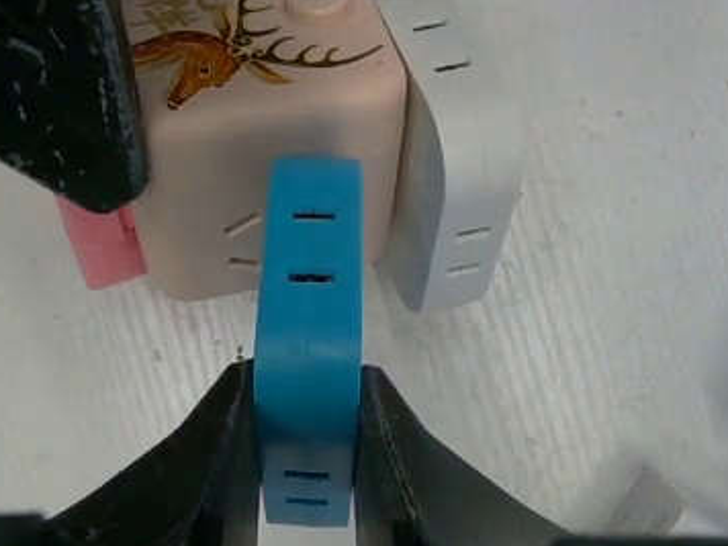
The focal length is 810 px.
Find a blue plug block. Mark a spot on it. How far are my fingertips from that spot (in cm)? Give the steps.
Where the fingertips would meet: at (307, 383), depth ~ 14.9 cm
Blue plug block: at (309, 295), depth ~ 12.4 cm
Ahead = object depth - fingertip depth = 12.4 - 14.9 = -2.5 cm
Right of the fingertips ~ 0.1 cm
Down from the fingertips ~ -1.7 cm
Distance = sqrt(ahead**2 + right**2 + down**2) = sqrt((-2.5)**2 + 0.1**2 + (-1.7)**2) = 3.0 cm
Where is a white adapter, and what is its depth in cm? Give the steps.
Location: (459, 166)
Opposite edges: (404, 150), (520, 148)
Apparent size = sqrt((520 - 404)**2 + (150 - 148)**2) = 116 px
Physical size ~ 2.2 cm
Depth = focal length * physical size / apparent size = 810 * 2.2 / 116 = 15.4 cm
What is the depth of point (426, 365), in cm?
22.8
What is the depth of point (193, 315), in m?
0.230
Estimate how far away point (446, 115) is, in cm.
14.8
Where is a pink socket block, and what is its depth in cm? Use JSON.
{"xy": [105, 242], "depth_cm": 18.5}
